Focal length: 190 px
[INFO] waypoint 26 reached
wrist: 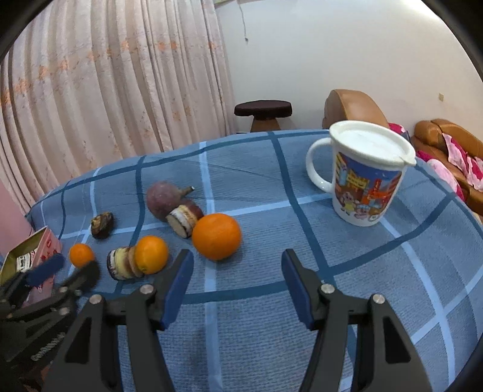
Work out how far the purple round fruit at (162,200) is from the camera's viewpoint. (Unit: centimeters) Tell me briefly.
The depth is 20.2 centimeters.
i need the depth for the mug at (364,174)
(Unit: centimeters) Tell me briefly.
Roughly 13.4 centimeters from the viewpoint.
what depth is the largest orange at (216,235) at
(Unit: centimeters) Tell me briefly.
The largest orange at (216,235) sits about 16.1 centimeters away.
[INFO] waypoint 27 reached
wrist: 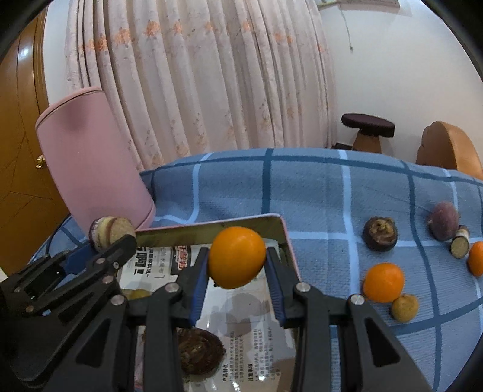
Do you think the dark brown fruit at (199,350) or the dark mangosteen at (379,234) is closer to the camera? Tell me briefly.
The dark brown fruit.
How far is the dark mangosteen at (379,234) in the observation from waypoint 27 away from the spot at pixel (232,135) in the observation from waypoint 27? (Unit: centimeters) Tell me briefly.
Roughly 106.7 centimeters in a straight line.
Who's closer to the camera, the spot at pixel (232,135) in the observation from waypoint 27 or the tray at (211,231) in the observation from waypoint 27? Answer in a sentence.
Pretty sure it's the tray at (211,231) in the observation from waypoint 27.
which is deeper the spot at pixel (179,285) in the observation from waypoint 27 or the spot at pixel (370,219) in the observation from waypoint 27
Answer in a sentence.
My answer is the spot at pixel (370,219) in the observation from waypoint 27.
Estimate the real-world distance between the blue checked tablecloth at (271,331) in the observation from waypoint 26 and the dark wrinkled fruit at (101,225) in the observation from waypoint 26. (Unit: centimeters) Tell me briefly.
approx 24.7 centimeters
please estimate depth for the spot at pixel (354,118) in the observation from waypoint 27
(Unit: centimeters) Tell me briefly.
Roughly 140.6 centimeters from the viewpoint.
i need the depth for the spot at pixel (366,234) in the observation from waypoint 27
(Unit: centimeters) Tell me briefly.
About 16.2 centimeters from the camera.
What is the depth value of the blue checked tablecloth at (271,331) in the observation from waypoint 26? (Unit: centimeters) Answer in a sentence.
The camera is 11.4 centimeters from the blue checked tablecloth at (271,331) in the observation from waypoint 26.
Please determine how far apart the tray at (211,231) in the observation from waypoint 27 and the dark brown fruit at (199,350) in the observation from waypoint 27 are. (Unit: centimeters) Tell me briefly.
Straight line: 11.2 centimeters.
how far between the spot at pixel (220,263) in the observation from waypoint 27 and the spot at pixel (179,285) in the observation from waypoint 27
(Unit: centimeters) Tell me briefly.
I'd say 2.9 centimeters.
